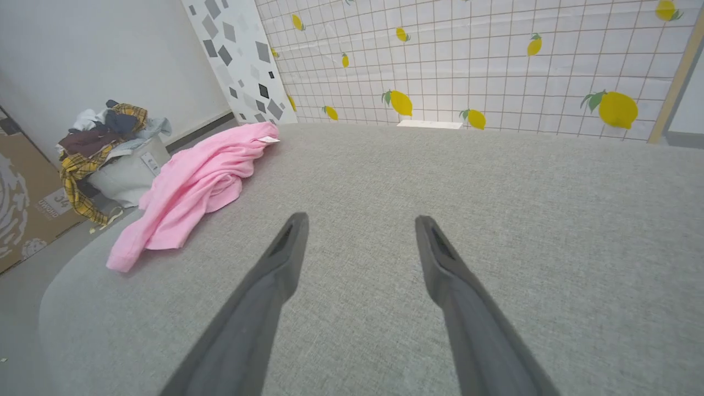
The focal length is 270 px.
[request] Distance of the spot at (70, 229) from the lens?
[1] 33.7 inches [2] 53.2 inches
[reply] 2
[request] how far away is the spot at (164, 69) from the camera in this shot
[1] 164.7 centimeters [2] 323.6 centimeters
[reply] 1
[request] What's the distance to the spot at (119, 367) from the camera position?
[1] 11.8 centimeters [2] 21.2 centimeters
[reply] 2
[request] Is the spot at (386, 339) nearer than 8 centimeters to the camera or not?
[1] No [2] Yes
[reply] 1
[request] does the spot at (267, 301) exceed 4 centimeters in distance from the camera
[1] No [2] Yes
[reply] 2
